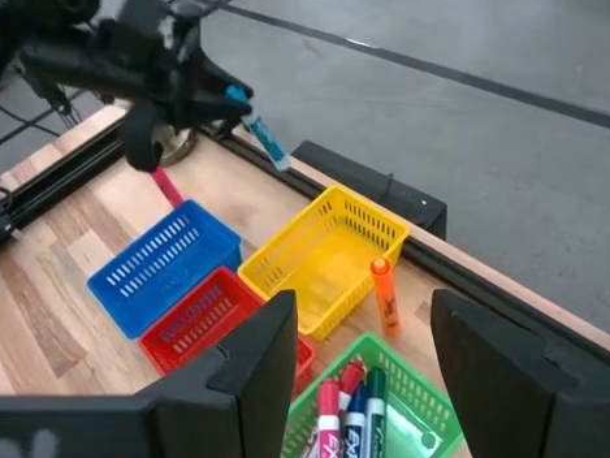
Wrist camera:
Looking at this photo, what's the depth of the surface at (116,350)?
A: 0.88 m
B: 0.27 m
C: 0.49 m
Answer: C
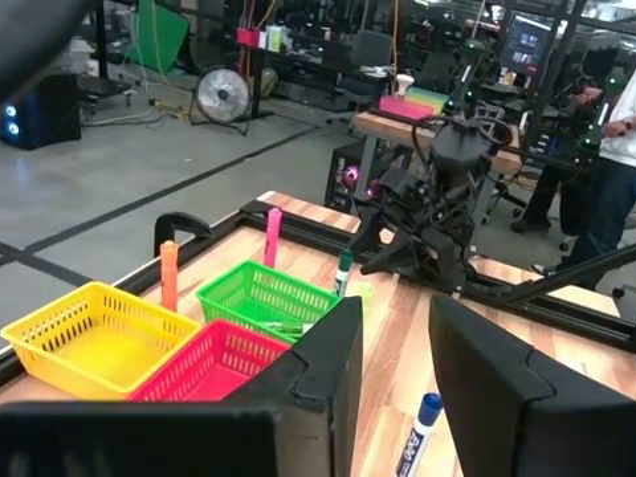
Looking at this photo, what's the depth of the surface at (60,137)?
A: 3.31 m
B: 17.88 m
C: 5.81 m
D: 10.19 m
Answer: A
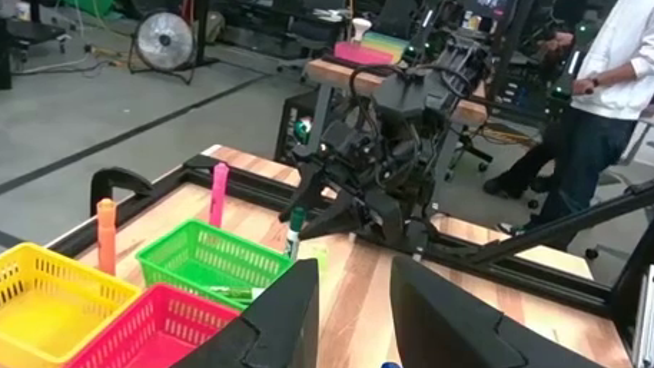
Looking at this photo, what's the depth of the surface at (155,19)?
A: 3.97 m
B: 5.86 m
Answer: A
